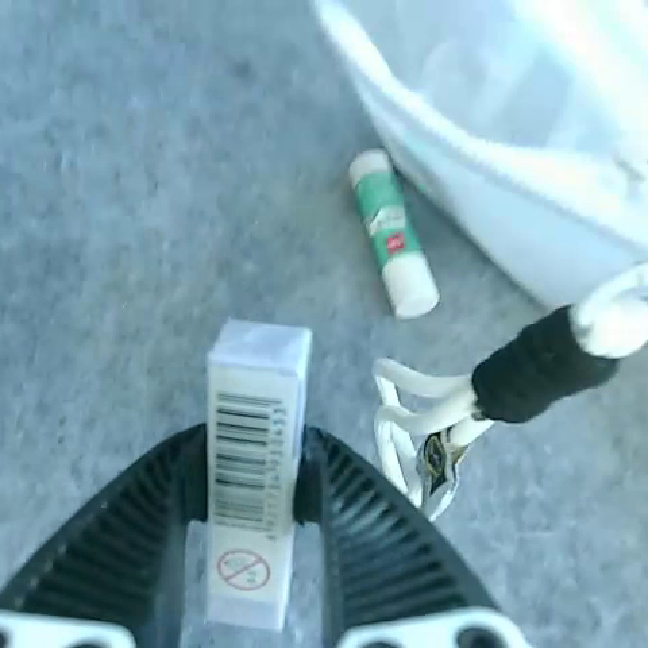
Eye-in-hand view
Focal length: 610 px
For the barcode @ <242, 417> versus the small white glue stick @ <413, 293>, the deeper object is the small white glue stick.
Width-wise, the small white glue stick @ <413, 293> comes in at 1.9cm.
